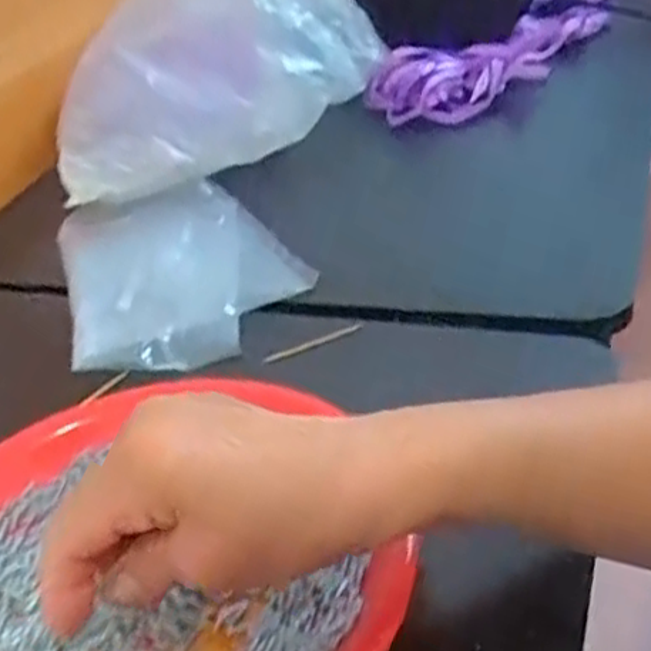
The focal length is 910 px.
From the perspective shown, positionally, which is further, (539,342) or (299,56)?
(299,56)

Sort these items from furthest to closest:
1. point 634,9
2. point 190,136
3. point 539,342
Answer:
point 634,9
point 190,136
point 539,342

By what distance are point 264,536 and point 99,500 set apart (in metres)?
0.055

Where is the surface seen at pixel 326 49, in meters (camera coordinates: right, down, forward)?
(0.002, -0.225, 0.744)

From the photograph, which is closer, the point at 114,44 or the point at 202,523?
the point at 202,523

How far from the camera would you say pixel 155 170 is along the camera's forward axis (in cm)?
67.2

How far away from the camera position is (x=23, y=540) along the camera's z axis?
1.422 feet

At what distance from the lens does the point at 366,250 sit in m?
0.917

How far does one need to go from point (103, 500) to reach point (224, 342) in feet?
0.828

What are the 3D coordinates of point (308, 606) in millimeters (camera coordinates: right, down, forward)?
(-7, 116, 373)

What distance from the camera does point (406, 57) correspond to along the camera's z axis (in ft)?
2.639

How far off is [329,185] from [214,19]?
20.1cm

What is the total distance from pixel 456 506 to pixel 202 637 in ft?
0.414

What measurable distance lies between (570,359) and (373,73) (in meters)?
0.386

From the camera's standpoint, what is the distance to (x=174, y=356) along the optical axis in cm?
54.4

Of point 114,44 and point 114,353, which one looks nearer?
point 114,353

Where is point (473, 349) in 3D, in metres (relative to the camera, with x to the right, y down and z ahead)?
(0.088, 0.014, 0.531)

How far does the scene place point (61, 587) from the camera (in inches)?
12.80

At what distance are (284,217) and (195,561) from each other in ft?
2.092

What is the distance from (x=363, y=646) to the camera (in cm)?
34.0

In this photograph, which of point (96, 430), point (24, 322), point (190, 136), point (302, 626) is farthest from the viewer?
point (190, 136)

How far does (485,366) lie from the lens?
1.764ft

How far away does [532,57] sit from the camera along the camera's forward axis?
0.833m
